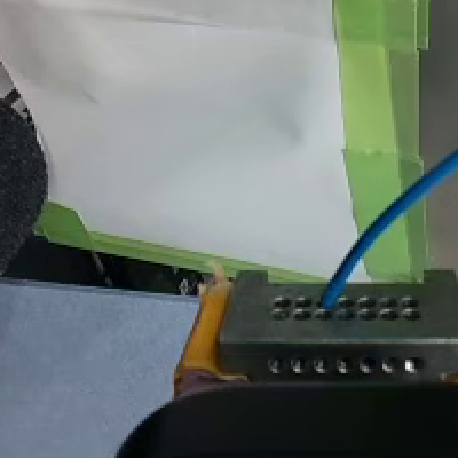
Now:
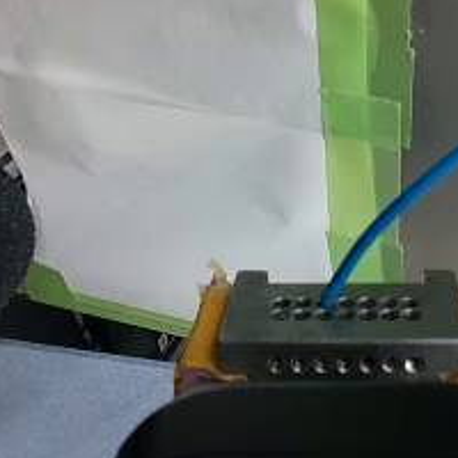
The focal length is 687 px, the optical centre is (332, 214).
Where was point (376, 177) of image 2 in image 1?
[393, 86]
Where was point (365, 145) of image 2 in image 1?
[380, 49]
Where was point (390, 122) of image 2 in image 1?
[406, 21]
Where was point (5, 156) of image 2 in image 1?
[12, 94]
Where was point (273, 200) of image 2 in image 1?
[286, 118]
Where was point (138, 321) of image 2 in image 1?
[154, 257]
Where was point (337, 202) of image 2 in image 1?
[353, 116]
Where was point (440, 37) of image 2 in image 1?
out of view
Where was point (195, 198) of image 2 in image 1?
[206, 122]
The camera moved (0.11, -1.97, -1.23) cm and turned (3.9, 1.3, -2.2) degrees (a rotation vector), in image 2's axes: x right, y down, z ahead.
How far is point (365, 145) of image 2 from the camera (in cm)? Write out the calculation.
In image 1: (380, 49)
Lens distortion: small
Without the rotation = (380, 49) rotated by (-3.9, -1.3, 2.2) degrees = (369, 100)
Parallax in y = 100 - 145 = -45 px
Pixels from centre = 100 - 214 = -114 px
Depth = (focal length * move down - pixels from centre * move ahead) / parallax = (687 * (-1.97) - (-114) * (-1.23)) / (-45) = (-1353.39 - 140.22) / (-45) = -1493.61 / (-45) = 33.2 cm
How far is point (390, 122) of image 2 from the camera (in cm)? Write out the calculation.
In image 1: (406, 21)
Lens distortion: small
Without the rotation = (406, 21) rotated by (-3.9, -1.3, 2.2) degrees = (396, 74)
Parallax in y = 74 - 122 = -48 px
Pixels from centre = 74 - 214 = -140 px
Depth = (focal length * move down - pixels from centre * move ahead) / parallax = (687 * (-1.97) - (-140) * (-1.23)) / (-48) = (-1353.39 - 172.2) / (-48) = -1525.59 / (-48) = 31.8 cm
